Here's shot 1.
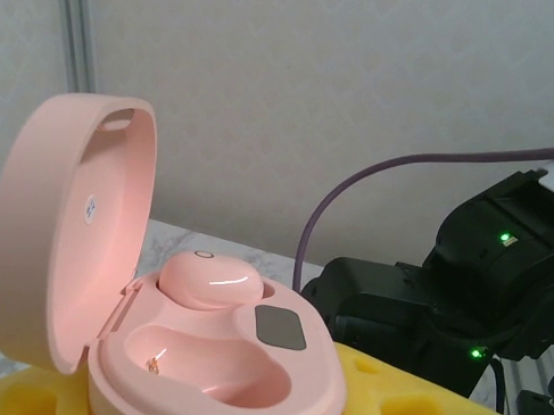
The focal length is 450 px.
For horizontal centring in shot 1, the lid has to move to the right.
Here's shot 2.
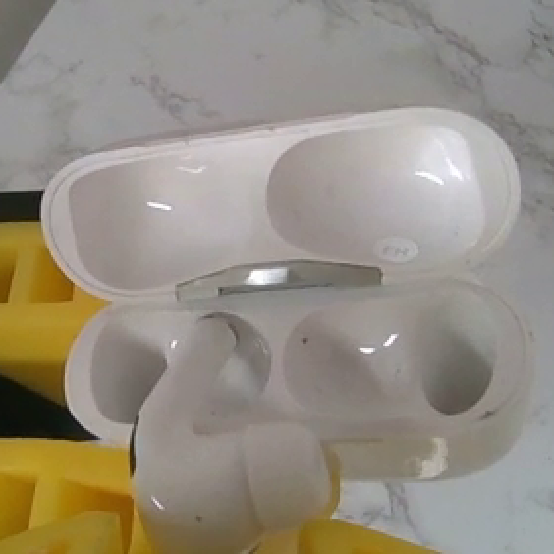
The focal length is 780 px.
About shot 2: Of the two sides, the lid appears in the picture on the right.
